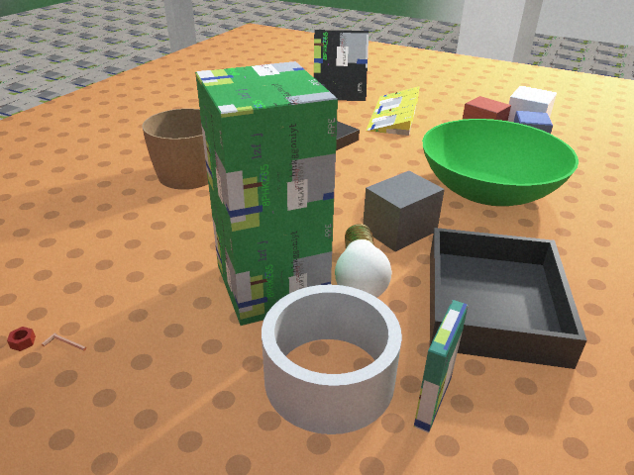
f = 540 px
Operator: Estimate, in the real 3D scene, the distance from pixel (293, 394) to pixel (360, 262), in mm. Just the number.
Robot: 130
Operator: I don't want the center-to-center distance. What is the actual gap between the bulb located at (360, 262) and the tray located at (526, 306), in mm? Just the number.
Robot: 34
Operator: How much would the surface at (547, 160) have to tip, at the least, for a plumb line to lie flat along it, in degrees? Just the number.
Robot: 35
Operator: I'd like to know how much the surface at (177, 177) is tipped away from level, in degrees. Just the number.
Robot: 80
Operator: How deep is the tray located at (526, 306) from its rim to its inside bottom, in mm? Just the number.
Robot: 25
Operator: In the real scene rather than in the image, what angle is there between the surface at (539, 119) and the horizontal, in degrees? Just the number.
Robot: 2
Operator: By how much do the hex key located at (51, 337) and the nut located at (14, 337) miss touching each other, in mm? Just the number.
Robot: 6
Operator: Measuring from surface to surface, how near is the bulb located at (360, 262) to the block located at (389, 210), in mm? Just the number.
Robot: 23
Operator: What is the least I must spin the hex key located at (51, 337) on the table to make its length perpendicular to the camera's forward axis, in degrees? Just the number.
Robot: 25
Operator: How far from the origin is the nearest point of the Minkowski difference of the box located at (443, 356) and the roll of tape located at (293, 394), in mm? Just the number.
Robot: 20
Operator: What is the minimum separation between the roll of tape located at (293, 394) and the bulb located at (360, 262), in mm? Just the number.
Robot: 26
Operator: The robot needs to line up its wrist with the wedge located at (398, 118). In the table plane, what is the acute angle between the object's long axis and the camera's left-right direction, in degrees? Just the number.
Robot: 76
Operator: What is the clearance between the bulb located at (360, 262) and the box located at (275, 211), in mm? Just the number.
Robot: 6
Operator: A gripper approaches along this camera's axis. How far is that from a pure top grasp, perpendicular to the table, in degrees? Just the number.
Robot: 55
